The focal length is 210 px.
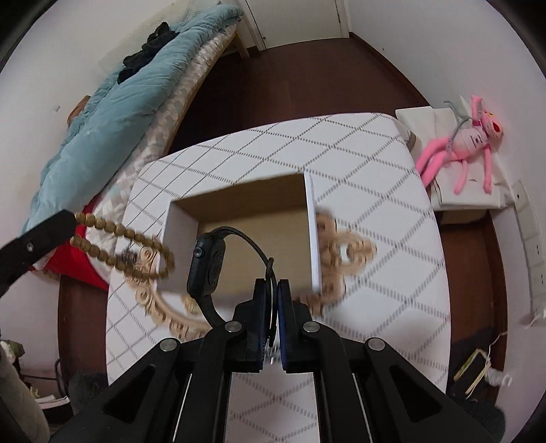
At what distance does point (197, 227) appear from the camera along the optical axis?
0.980 feet

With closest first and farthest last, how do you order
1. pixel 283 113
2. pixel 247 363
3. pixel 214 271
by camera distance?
pixel 247 363 < pixel 214 271 < pixel 283 113

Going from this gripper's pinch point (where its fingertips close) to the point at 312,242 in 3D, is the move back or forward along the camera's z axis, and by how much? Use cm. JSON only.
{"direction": "forward", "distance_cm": 4.8}

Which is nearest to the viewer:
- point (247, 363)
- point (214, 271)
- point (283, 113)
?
point (247, 363)

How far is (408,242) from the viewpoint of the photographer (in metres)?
0.215

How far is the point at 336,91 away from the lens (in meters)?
0.987

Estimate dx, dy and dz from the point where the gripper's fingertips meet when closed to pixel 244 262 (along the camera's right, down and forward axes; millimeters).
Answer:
(-35, 3, 134)

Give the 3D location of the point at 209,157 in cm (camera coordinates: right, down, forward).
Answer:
(-11.5, -13.8, 36.4)

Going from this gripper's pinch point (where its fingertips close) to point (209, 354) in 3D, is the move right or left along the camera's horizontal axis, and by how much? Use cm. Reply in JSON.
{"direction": "left", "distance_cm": 2.1}

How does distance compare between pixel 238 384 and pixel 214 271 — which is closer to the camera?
pixel 214 271

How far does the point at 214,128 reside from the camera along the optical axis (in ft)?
3.687

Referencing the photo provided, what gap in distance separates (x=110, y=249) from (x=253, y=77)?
1525 millimetres

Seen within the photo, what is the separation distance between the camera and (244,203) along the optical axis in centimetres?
26.0

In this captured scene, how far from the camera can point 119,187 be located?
0.417 meters

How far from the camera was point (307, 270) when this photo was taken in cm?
23.9

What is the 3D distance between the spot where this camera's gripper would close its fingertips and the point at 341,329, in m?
0.128

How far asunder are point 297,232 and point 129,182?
446mm

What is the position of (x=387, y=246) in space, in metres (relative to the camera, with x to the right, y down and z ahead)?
(0.137, 0.017, 0.222)

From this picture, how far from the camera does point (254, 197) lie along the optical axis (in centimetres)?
25.0

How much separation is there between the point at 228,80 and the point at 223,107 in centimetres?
44.3

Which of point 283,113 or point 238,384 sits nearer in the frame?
point 238,384

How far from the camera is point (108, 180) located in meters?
0.408

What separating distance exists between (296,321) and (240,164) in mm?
298

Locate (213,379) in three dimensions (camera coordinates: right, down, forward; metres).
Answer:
(-0.017, 0.043, 0.048)

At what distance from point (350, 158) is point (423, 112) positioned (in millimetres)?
600

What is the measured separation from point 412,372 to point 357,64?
1.710m

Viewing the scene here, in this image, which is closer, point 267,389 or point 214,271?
point 214,271
